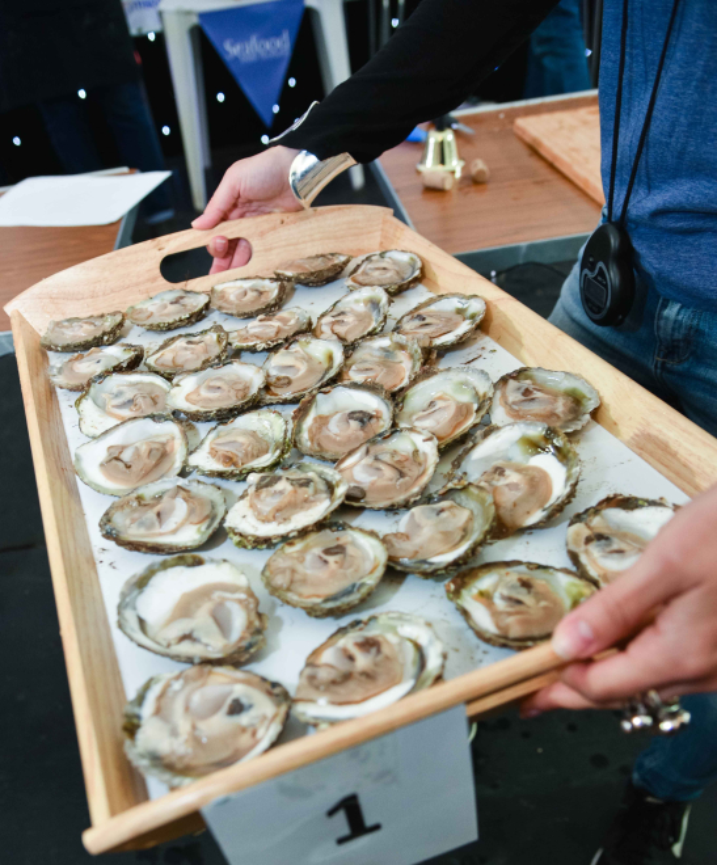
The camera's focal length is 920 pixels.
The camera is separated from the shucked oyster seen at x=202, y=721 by 0.43 m.
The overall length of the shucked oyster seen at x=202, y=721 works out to 0.08 m.
